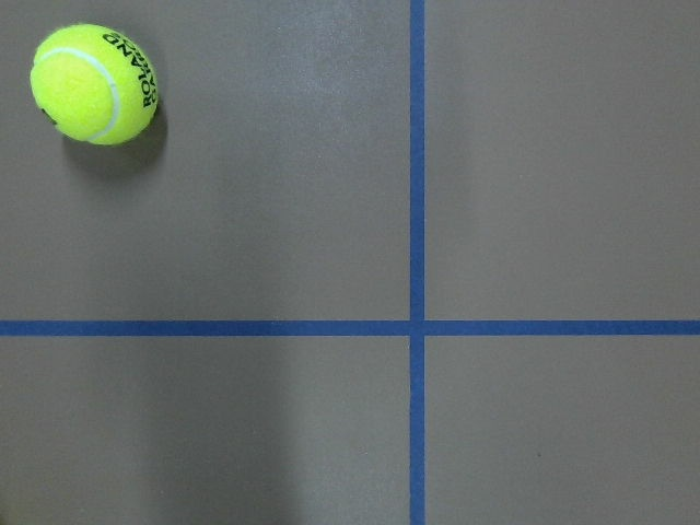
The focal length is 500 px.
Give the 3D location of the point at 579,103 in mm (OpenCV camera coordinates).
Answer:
(160, -110, 352)

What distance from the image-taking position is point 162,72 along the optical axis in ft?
1.111

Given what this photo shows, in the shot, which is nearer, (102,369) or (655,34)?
(102,369)

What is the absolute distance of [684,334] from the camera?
0.347 meters

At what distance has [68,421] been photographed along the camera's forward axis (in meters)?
0.327

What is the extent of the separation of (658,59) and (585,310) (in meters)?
0.186

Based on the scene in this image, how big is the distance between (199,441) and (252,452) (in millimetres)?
35

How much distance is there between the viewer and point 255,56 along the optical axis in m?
0.342

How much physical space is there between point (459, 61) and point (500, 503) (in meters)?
0.301

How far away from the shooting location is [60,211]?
0.333 metres

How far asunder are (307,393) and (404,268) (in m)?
0.105

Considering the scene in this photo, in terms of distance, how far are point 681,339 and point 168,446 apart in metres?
0.354

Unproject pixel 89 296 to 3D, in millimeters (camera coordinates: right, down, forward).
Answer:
(-172, 24, 332)

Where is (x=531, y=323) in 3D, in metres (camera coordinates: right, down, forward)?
(0.123, 0.043, 0.343)

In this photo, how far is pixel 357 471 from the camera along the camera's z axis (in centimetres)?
33.3

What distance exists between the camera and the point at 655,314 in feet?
1.137

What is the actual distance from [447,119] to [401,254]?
9.8cm

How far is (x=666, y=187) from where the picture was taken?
35.1cm

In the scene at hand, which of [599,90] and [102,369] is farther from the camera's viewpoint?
[599,90]

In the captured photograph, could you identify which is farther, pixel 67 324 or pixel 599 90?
pixel 599 90

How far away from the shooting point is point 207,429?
0.331 m
